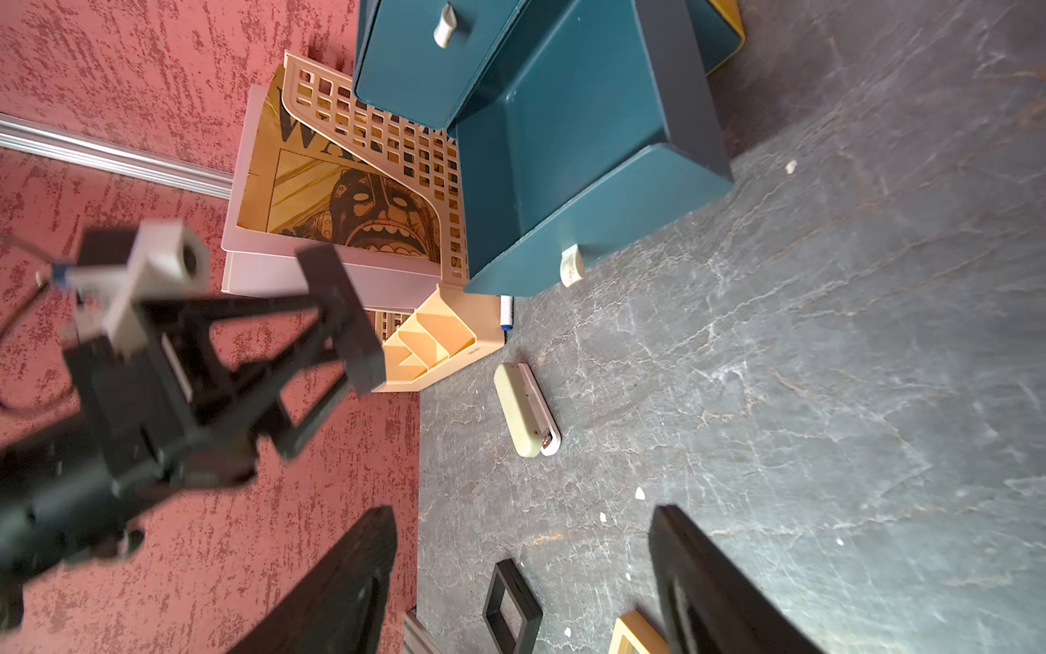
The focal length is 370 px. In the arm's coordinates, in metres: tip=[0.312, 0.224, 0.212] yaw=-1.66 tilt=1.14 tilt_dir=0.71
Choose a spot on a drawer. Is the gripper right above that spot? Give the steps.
Drawer: at (415, 78)
Spot straight below the gripper: (827, 468)
Offset right in the picture ≈ -0.148 m
Offset up in the picture ≈ 0.254 m
Picture right, in the arm's axes = (cos(yaw), sin(yaw)) = (cos(-1.66), sin(-1.66)) = (-0.089, -0.996)
Picture up, in the arm's axes = (-sin(yaw), cos(yaw)) = (0.996, -0.089)
Move = offset right × picture right + offset up × picture up = -0.148 × (-0.089, -0.996) + 0.254 × (0.996, -0.089) = (0.266, 0.125) m
Goal = tip + move = (0.312, 0.224) + (0.266, 0.125) = (0.578, 0.349) m
Length of the move = √(0.266² + 0.125²) = 0.294 m
Lined up (within 0.02 m)? 0.294 ≥ 0.02, so no
